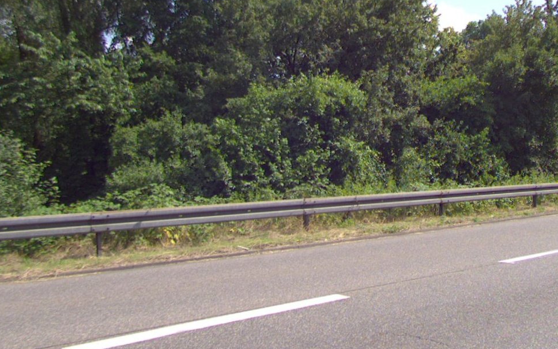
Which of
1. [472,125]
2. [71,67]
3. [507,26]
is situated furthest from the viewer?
[507,26]

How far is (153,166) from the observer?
1773cm

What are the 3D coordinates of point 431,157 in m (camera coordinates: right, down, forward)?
(5.10, -0.56, 18.78)

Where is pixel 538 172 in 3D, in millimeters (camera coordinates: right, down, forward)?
(8193, -67, 17542)

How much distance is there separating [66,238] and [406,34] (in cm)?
1479

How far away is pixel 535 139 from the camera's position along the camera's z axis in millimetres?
20723

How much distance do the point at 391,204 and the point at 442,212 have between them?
6.08 ft

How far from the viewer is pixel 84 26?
1008 inches

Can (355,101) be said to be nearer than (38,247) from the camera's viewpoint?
No

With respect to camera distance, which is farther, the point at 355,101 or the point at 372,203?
the point at 355,101

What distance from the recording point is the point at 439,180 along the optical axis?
15345 millimetres

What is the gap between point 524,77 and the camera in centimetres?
2008

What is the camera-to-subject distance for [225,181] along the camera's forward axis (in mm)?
14405

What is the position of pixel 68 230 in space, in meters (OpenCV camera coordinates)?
(-3.20, 0.81, 9.05)

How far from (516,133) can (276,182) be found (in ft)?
33.6

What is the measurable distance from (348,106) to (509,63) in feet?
23.9

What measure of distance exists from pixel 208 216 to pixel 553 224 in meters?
7.70

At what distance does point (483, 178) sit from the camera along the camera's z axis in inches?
650

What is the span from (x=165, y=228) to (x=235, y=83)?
9.13m

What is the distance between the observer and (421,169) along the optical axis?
60.2 feet

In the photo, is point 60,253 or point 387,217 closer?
point 60,253

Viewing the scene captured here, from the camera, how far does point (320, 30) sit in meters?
23.7

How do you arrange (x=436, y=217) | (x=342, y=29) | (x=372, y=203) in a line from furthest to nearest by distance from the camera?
(x=342, y=29), (x=436, y=217), (x=372, y=203)
